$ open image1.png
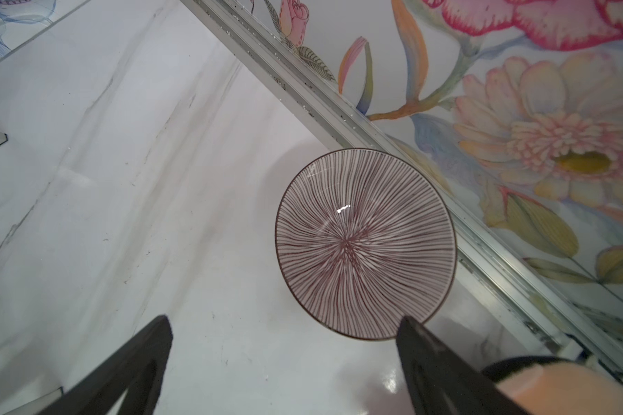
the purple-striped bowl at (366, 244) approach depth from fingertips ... 88 millimetres
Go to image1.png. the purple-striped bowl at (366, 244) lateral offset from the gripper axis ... right: 70 millimetres
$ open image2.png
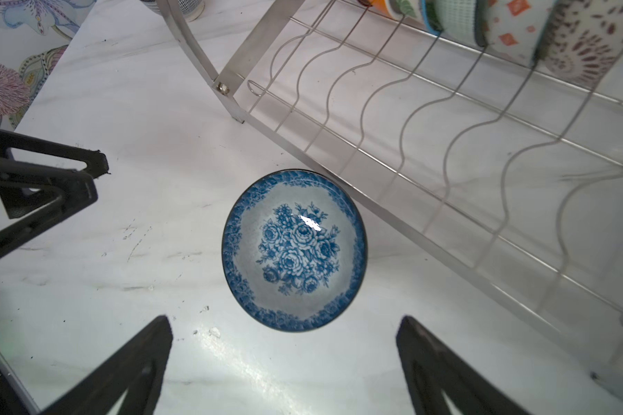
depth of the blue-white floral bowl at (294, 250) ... 225 millimetres
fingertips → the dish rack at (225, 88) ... 216 millimetres
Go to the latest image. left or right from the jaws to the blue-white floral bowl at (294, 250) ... right
